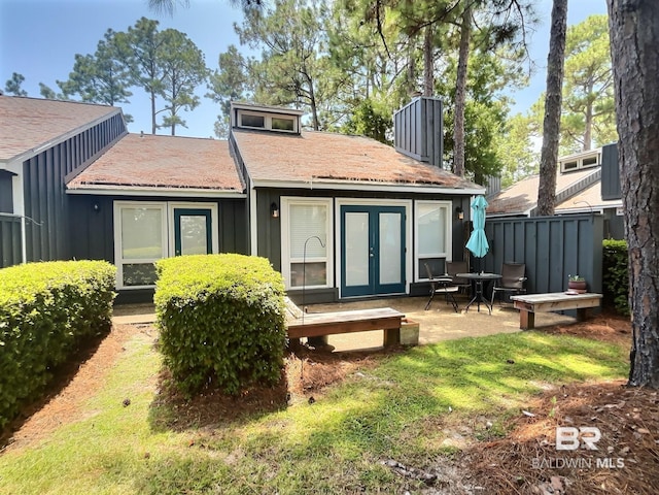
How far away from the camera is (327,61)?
709 inches

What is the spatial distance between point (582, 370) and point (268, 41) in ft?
67.1

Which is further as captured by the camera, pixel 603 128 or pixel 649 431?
pixel 603 128

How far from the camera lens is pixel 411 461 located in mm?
2273

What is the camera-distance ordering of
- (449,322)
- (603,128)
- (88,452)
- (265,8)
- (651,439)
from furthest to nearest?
1. (603,128)
2. (449,322)
3. (265,8)
4. (88,452)
5. (651,439)

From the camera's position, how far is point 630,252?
8.96 ft

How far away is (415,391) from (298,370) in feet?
3.95

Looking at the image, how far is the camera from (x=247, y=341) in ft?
10.0

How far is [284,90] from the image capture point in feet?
62.2

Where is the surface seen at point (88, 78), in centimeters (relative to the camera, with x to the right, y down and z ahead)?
(-1668, -1163, 2408)

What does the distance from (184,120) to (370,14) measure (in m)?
22.1

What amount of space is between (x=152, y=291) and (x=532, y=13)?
36.8 feet

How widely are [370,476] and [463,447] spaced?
2.42ft

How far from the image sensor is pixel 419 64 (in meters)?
16.4

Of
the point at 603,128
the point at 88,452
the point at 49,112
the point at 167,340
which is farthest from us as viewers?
the point at 603,128

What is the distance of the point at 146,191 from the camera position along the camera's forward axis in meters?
7.10

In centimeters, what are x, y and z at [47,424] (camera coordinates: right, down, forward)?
(-232, 145, 287)

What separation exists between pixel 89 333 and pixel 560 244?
7.71m

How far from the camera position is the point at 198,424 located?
2750 mm

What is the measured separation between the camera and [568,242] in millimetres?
6297

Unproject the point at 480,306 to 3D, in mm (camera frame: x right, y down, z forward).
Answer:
(3168, 1243, 7320)

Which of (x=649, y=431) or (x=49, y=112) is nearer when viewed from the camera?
(x=649, y=431)

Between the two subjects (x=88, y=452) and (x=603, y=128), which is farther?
(x=603, y=128)
